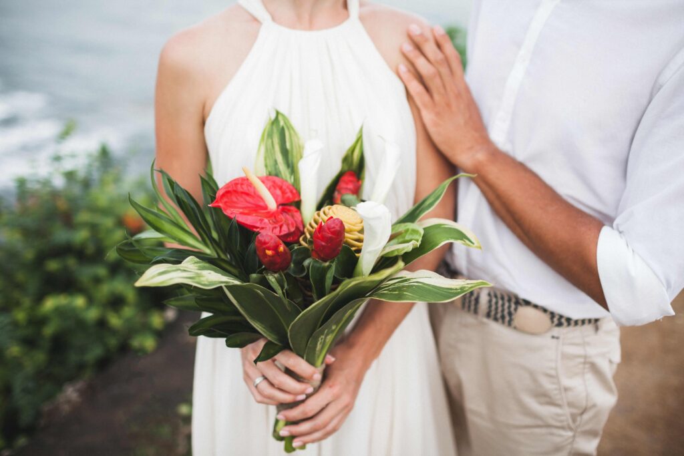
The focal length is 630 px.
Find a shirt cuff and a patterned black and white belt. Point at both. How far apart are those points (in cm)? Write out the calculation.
Shirt cuff: pixel (629, 282), depth ≈ 74.5 cm
Patterned black and white belt: pixel (515, 311), depth ≈ 90.0 cm
Difference across the image ≈ 10.8 cm
Depth difference = 90.0 − 74.5 = 15.5 cm
Distance = √(difference across the image² + depth difference²) = √(10.8² + 15.5²) = 18.9 cm
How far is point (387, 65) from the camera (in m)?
0.858
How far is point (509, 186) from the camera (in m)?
0.827
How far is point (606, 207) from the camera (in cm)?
83.4
